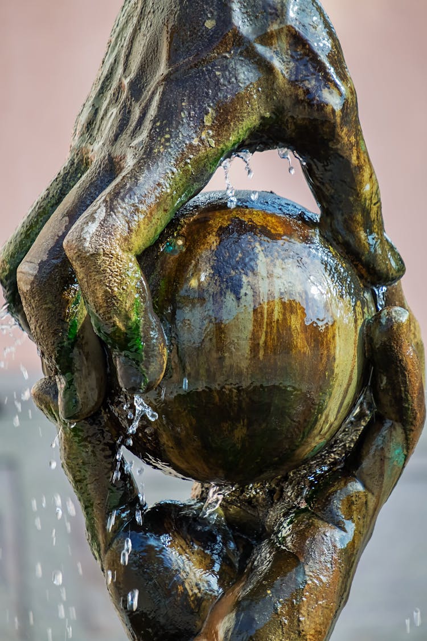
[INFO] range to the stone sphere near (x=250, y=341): 53.9 centimeters
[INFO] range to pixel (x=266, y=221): 55.9 centimeters
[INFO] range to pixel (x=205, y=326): 53.8 centimeters
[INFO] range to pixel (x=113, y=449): 58.3 centimeters
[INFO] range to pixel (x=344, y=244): 57.7 centimeters
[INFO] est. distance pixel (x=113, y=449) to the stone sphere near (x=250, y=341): 8.8 centimeters
